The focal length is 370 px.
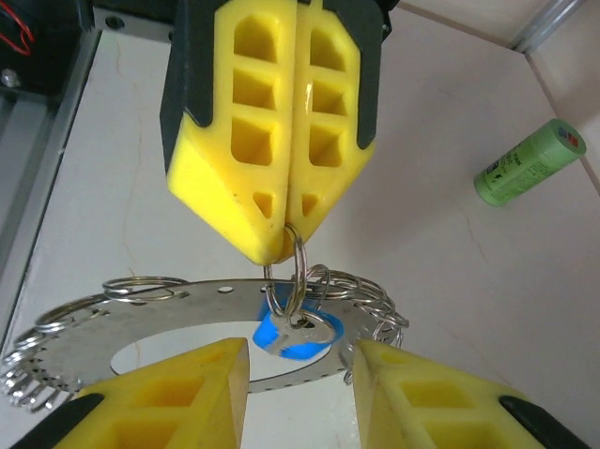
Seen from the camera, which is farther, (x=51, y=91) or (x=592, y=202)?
(x=592, y=202)

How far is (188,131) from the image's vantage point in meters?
0.079

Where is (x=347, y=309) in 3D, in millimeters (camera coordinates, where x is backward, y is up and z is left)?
(-112, -26, -14)

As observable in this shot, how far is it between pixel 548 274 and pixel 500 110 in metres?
0.283

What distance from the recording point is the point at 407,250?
372 millimetres

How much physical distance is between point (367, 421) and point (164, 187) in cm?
27.5

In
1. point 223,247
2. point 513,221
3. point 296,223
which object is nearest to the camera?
point 296,223

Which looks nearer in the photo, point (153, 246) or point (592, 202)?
point (153, 246)

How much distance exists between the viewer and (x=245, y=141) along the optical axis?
0.291ft

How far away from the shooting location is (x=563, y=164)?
38.1cm

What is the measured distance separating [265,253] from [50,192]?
10.30 inches

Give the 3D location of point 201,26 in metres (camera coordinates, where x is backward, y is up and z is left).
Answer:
(-0.080, 0.043, 0.021)

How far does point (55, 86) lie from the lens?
1.024 ft

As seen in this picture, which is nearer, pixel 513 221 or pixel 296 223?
pixel 296 223

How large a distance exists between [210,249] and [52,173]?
0.135 meters

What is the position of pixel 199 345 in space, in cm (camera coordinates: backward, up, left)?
(-26.0, -8.6, 7.1)

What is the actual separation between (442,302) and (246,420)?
0.698 ft

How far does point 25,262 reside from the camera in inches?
9.72

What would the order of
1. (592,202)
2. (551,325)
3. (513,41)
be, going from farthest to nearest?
(513,41) → (592,202) → (551,325)

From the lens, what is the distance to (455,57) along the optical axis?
0.612 m

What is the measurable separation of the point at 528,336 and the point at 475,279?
7.6 cm

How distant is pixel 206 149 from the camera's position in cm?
8.0

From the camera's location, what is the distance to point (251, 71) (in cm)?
8.5
